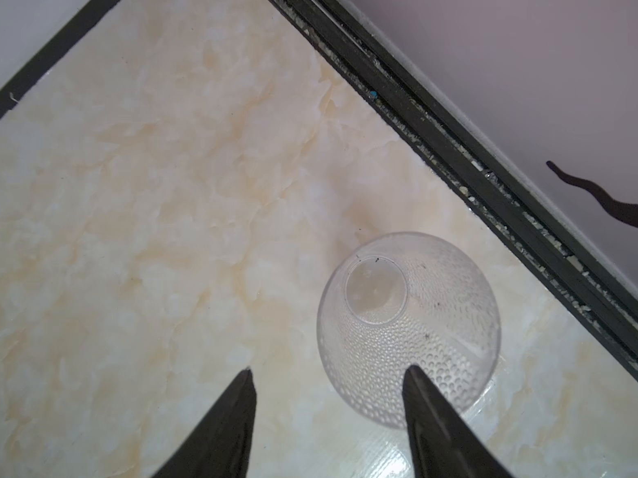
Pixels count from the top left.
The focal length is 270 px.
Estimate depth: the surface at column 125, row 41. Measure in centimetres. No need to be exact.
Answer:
around 23 centimetres
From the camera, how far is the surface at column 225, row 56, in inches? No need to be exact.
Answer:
around 9 inches
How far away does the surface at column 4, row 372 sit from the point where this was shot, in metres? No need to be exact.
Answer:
around 0.23 metres
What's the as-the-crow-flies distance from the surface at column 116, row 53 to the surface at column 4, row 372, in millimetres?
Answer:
around 256 millimetres
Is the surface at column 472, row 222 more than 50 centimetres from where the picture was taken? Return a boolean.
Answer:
false
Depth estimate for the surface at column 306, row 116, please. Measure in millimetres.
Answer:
around 219 millimetres
